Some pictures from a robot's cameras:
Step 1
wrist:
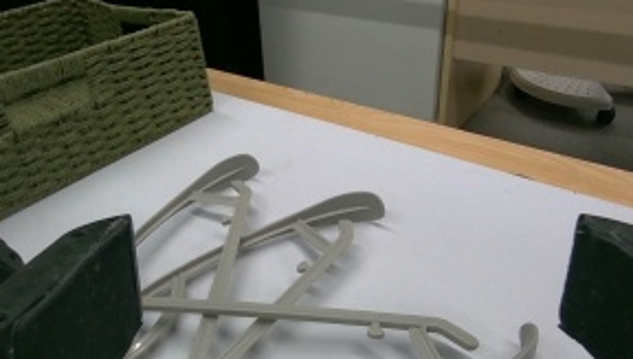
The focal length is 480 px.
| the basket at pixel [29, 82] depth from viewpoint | 42.5 cm |
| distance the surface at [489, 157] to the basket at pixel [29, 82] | 44.9 cm |
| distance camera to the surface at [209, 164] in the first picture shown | 49.6 cm |
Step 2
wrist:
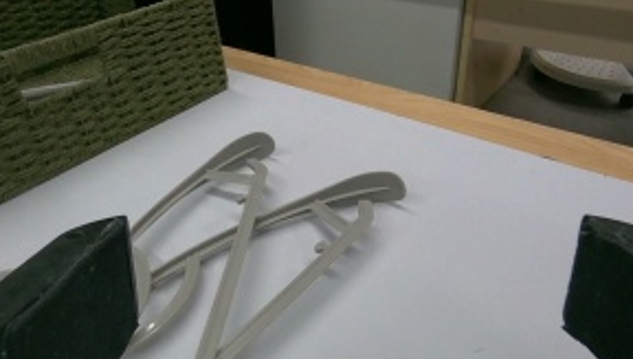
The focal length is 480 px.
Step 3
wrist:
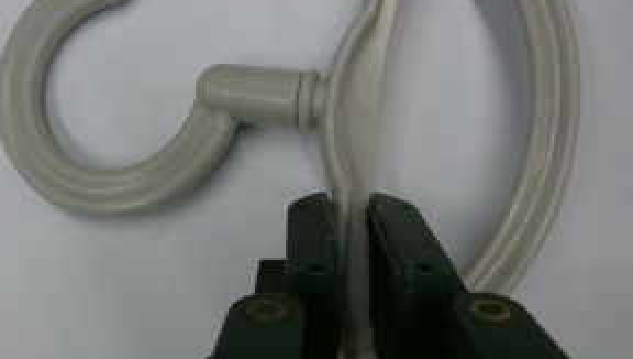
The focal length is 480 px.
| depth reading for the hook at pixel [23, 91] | 11.8 cm |
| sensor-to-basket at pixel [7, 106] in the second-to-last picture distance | 40.6 cm |
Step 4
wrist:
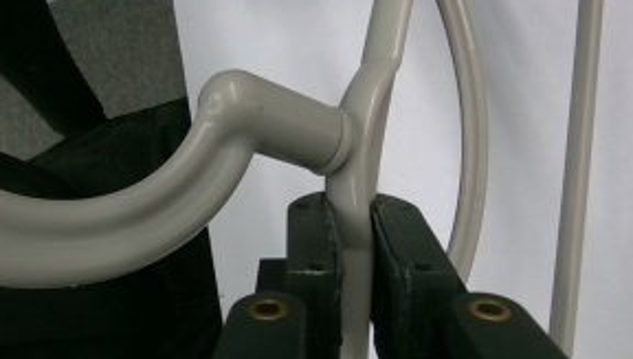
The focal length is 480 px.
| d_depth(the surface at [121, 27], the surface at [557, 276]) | 89.7 cm |
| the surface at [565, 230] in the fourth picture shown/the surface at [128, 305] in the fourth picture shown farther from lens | the surface at [128, 305] in the fourth picture shown |
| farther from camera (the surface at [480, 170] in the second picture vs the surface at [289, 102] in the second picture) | the surface at [289, 102] in the second picture |
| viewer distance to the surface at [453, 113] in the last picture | 24.8 cm |
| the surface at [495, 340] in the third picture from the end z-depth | 27.7 cm |
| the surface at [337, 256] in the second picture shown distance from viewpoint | 31.7 cm |
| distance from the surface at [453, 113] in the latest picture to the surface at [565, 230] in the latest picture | 7.7 cm |
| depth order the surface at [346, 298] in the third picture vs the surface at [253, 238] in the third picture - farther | the surface at [253, 238] in the third picture |
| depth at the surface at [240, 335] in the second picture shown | 27.0 cm |
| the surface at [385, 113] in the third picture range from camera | 10.9 cm |
